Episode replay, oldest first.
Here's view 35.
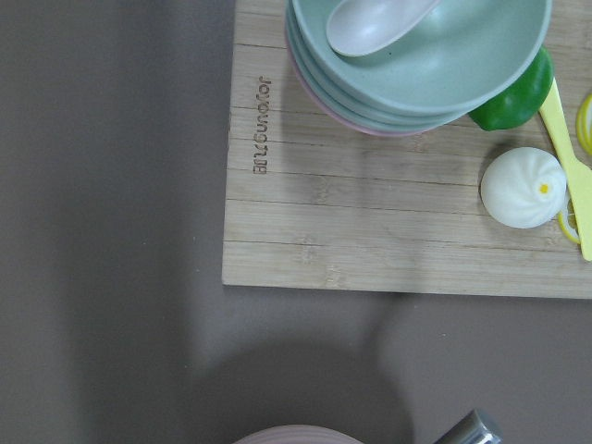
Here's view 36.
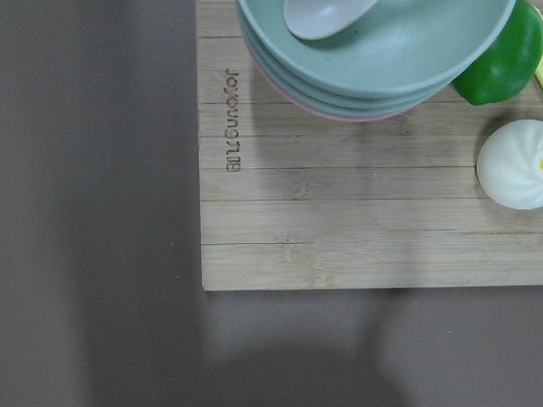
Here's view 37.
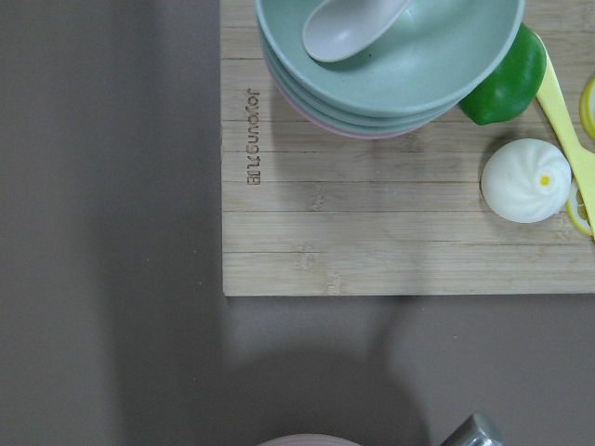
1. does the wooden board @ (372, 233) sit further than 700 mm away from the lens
no
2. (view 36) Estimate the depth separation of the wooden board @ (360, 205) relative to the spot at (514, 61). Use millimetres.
51 mm
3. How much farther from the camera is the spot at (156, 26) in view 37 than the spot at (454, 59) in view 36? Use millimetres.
114 mm
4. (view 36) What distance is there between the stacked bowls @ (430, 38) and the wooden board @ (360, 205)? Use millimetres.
119 mm
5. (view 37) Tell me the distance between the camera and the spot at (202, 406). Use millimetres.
343 mm
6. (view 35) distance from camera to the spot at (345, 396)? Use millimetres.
350 mm
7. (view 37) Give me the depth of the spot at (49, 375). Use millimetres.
340 mm
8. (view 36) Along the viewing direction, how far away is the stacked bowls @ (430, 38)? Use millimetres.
245 mm
